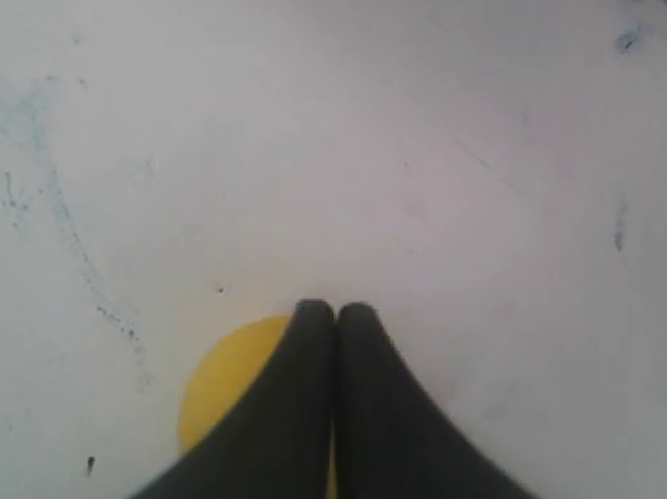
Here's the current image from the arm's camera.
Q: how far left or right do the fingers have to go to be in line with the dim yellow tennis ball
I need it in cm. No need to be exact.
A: left 4 centimetres
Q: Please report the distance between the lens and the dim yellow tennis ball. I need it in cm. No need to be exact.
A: approx. 22 centimetres
